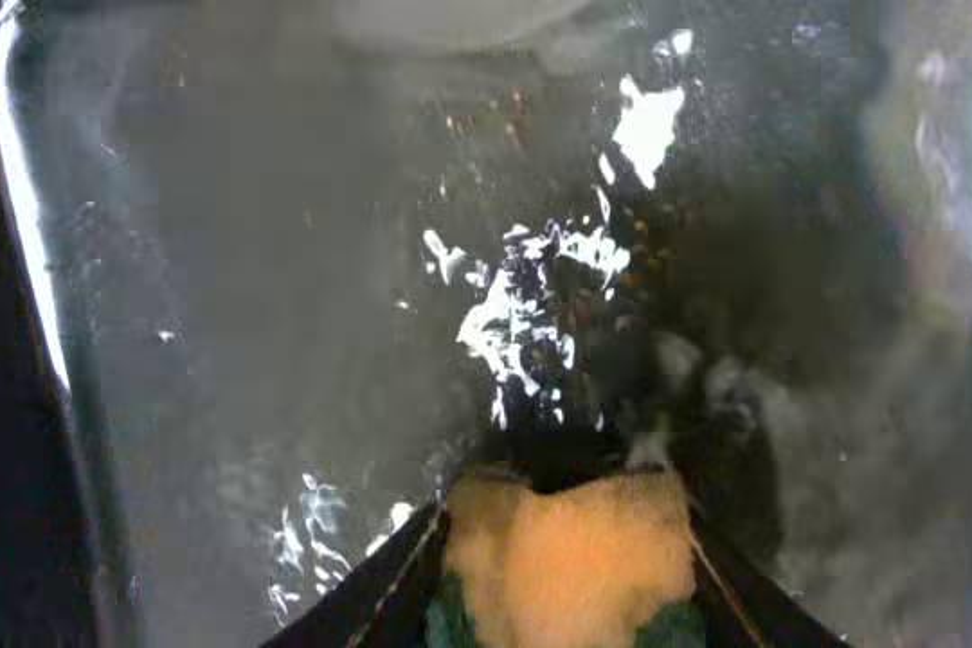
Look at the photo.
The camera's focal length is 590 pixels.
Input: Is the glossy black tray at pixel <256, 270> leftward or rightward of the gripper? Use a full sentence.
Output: Relative to the end effector, the glossy black tray at pixel <256, 270> falls on the left.
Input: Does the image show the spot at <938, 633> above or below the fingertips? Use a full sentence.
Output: In the image, the spot at <938, 633> is below the fingertips.
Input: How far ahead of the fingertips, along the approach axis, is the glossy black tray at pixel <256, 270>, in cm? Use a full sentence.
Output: The along-axis distance from the fingertips to the glossy black tray at pixel <256, 270> works out to 2.4 cm.
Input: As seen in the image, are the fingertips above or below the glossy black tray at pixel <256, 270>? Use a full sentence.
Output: The fingertips appear below the glossy black tray at pixel <256, 270> in the image.
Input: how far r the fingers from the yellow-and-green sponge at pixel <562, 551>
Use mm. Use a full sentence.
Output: The separation between the fingertips and the yellow-and-green sponge at pixel <562, 551> measures 16 mm.
